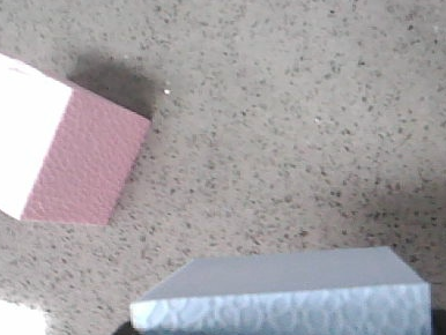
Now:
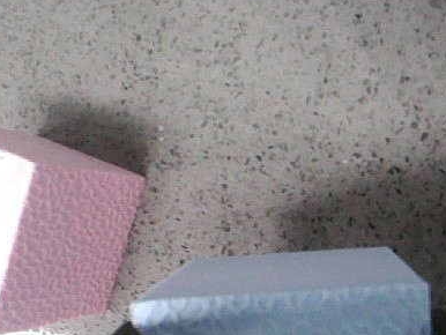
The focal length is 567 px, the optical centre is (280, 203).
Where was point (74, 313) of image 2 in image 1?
[82, 219]
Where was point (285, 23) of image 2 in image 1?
[276, 11]
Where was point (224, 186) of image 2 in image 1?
[214, 133]
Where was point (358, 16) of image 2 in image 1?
[332, 12]
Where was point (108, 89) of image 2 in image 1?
[128, 47]
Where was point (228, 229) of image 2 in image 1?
[212, 167]
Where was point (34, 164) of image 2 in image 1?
[71, 89]
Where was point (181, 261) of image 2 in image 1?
[172, 190]
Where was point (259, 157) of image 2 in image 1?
[243, 113]
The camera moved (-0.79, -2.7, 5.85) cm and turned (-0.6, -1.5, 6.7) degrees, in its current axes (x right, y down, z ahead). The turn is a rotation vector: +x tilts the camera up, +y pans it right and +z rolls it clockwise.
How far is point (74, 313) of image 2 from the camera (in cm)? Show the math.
Match in image 1: (82, 219)
Lens distortion: small
Without the rotation = (82, 219) rotated by (0.6, 1.5, -6.7) degrees = (101, 235)
Shift in y = 235 − 313 = -78 px
Pixels from centre = 235 − 203 = 32 px
Depth = (focal length × move down − pixels from centre × move ahead) ÷ shift = (567 × (-2.7) − 32 × 5.85) ÷ (-78) = (-1530.9 − 187.2) ÷ (-78) = -1718.1 ÷ (-78) = 22.0 cm
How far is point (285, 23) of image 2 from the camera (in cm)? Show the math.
Match in image 1: (276, 11)
Lens distortion: small
Without the rotation = (276, 11) rotated by (0.6, 1.5, -6.7) degrees = (268, 5)
Shift in y = 5 − 23 = -18 px
Pixels from centre = 5 − 203 = -198 px
Depth = (focal length × move down − pixels from centre × move ahead) ÷ shift = (567 × (-2.7) − (-198) × 5.85) ÷ (-18) = (-1530.9 − (-1158.3)) ÷ (-18) = -372.6 ÷ (-18) = 20.7 cm
